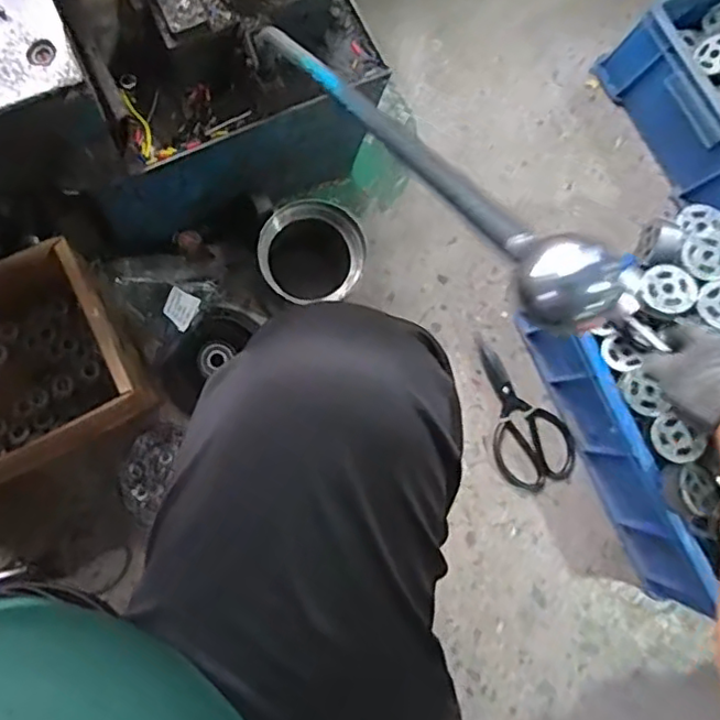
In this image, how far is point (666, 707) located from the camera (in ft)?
2.946

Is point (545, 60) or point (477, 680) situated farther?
point (545, 60)

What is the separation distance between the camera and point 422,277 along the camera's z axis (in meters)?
0.904

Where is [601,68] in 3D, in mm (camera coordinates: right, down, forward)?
(342, -428, 979)

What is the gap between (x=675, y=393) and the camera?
23.74 inches

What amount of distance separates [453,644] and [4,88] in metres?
0.795

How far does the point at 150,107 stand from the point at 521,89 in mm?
592

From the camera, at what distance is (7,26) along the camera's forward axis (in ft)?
1.319

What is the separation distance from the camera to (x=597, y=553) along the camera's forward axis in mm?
916

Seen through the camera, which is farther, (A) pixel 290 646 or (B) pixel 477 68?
(B) pixel 477 68

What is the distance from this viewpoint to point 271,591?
1.166 feet

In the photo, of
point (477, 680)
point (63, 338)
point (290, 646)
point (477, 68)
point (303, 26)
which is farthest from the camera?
point (477, 68)

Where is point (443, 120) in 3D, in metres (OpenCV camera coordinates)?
(0.114, -0.350, 0.944)

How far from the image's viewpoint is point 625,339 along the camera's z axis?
832 mm

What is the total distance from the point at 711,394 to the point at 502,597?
0.426 m

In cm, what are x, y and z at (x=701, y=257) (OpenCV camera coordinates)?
(35.0, -11.4, 75.0)

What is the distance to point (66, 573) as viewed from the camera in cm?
78.8

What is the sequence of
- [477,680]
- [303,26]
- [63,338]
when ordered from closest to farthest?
[303,26], [63,338], [477,680]

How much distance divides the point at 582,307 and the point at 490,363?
2.346 ft

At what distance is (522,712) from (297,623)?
2.063 feet

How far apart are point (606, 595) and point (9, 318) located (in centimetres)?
83.0

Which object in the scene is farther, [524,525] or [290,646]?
[524,525]

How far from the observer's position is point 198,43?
529mm
